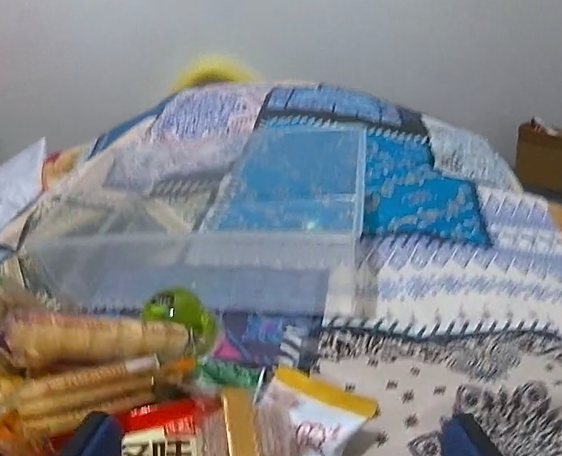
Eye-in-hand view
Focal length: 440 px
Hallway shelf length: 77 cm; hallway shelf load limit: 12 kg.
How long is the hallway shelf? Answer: The hallway shelf is 77 cm long.
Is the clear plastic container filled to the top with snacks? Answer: No, the clear container looks empty.
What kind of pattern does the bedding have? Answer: A patchwork print
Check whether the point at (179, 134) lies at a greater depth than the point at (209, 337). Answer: yes
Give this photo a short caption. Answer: Packaged snacks and a clear container on a bed
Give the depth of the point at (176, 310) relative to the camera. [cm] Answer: 27.1 cm
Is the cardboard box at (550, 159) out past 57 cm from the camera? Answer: yes
